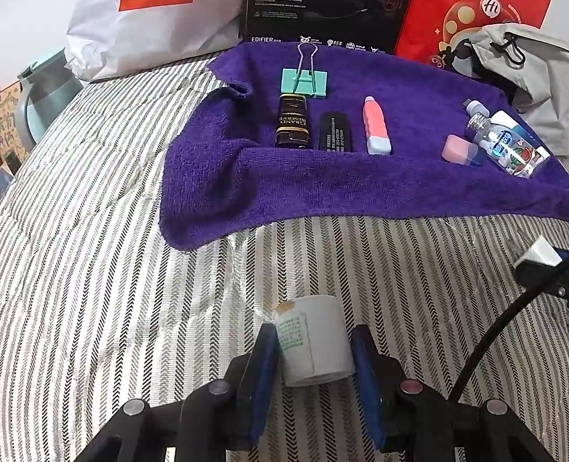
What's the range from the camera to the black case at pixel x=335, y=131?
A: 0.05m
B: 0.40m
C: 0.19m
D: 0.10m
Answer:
C
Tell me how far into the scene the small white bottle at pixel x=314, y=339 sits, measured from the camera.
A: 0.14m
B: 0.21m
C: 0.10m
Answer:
C
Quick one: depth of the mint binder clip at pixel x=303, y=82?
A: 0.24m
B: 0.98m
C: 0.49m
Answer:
A
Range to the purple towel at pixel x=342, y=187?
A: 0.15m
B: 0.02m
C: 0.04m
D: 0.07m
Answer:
A
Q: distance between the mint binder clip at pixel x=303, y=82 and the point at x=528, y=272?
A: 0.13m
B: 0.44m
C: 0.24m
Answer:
C
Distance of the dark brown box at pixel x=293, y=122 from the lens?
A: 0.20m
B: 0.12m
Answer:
A
